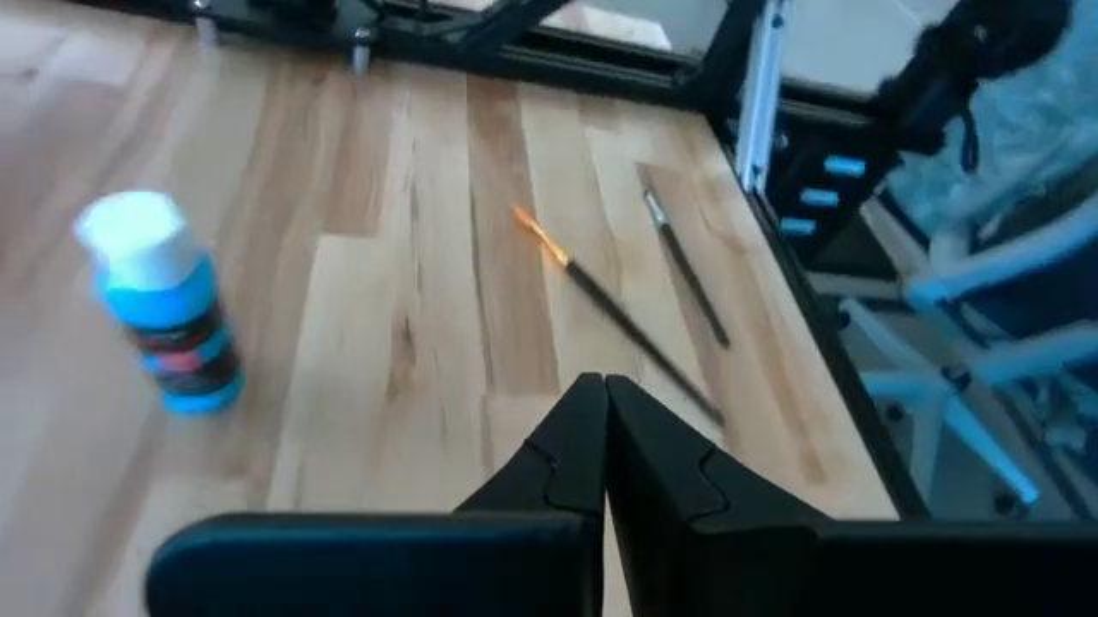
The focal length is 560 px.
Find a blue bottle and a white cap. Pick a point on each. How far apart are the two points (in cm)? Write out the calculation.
Blue bottle: pixel (155, 266), depth ≈ 17.7 cm
White cap: pixel (131, 228), depth ≈ 17.2 cm
Difference across the image ≈ 1.2 cm
Depth difference = 17.7 - 17.2 = 0.5 cm
Straight-line distance = √(difference across the image² + depth difference²) = √(1.2² + 0.5²) = 1.3 cm
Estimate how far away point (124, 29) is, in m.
0.387
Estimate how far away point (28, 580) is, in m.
0.190
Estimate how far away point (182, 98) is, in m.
0.359
